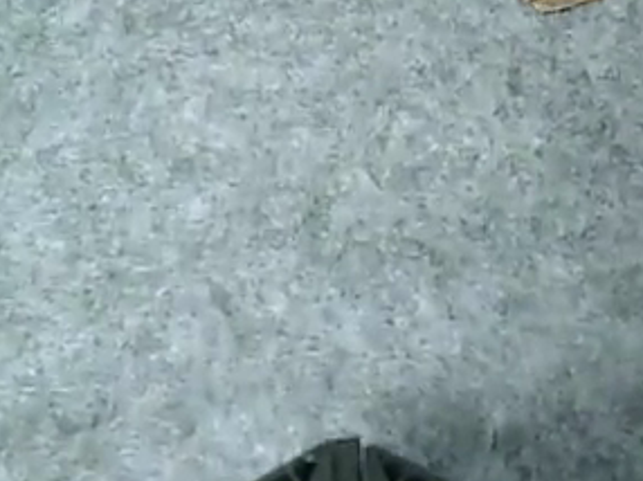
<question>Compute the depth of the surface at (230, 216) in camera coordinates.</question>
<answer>18.4 cm</answer>
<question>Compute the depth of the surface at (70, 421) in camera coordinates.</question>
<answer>17.1 cm</answer>
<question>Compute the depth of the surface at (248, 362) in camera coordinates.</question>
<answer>17.2 cm</answer>
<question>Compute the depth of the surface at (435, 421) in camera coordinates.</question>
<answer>16.5 cm</answer>
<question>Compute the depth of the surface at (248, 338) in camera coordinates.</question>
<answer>17.4 cm</answer>
